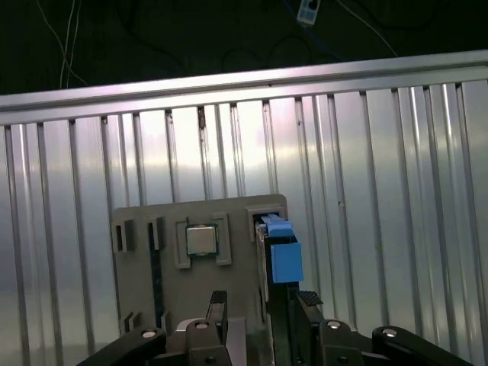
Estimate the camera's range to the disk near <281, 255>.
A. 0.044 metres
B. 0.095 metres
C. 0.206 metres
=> C
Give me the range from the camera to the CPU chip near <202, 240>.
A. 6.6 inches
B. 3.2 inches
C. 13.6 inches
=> C
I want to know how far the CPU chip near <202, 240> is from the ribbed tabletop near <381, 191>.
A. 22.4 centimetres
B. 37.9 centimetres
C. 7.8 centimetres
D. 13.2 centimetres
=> A
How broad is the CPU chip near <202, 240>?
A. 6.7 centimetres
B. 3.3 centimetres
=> B
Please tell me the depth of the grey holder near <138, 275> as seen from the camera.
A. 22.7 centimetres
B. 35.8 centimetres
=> B
